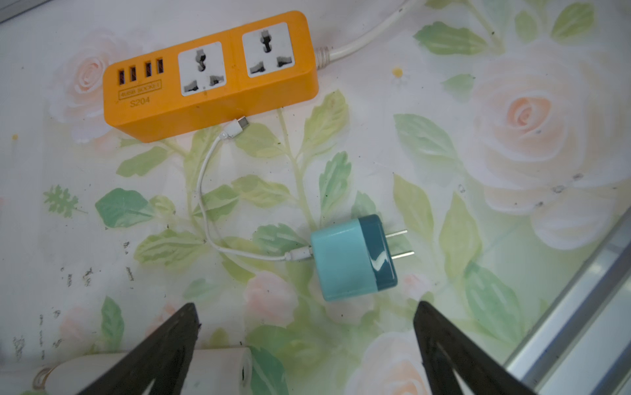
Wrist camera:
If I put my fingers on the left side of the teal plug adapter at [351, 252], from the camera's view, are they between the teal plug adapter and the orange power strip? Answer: yes
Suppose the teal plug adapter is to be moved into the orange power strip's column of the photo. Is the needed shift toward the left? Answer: yes
